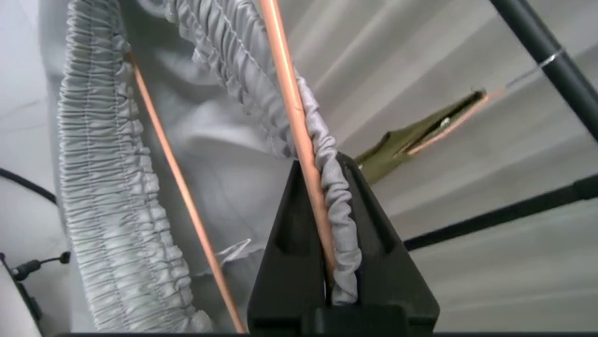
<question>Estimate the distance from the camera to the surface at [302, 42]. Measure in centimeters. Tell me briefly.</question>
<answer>Close to 131.7 centimeters.</answer>
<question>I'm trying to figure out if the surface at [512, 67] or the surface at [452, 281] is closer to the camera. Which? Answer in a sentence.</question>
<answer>That's the surface at [512, 67].</answer>
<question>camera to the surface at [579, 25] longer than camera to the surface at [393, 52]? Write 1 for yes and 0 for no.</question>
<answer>0</answer>
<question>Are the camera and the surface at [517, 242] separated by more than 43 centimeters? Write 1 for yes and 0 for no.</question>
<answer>1</answer>
